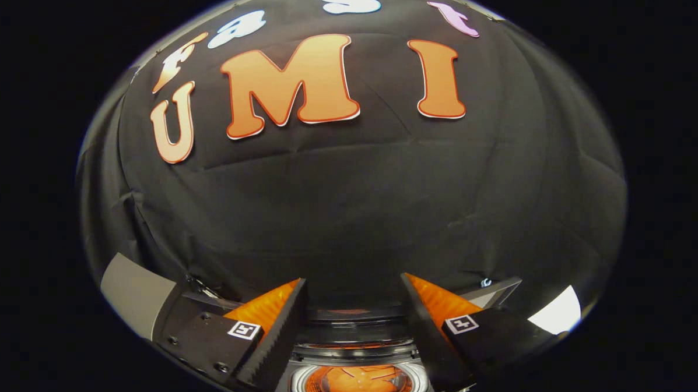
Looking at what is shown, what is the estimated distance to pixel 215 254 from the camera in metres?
0.691

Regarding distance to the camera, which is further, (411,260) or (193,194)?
(411,260)

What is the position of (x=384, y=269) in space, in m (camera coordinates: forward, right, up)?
(0.747, 0.154, -0.368)

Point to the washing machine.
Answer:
[352,345]

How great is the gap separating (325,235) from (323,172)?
258 millimetres

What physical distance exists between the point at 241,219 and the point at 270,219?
12.0cm

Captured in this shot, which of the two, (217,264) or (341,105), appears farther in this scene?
(217,264)

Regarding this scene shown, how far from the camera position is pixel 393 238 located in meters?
0.663

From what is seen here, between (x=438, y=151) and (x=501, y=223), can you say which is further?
(x=501, y=223)

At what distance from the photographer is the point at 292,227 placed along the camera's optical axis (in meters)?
0.615

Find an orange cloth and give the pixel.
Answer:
[359,383]

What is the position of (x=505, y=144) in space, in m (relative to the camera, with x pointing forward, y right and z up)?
(0.498, 0.595, 0.236)

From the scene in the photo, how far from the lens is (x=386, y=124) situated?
1.560ft

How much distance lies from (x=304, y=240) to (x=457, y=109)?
73.1 centimetres

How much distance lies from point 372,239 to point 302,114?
52.3cm

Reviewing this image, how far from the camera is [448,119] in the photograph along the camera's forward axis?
0.469m

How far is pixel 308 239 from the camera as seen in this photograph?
64.2 cm

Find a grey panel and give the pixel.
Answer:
[133,291]

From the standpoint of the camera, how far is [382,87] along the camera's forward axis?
42.3 centimetres

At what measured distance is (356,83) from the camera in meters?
0.414
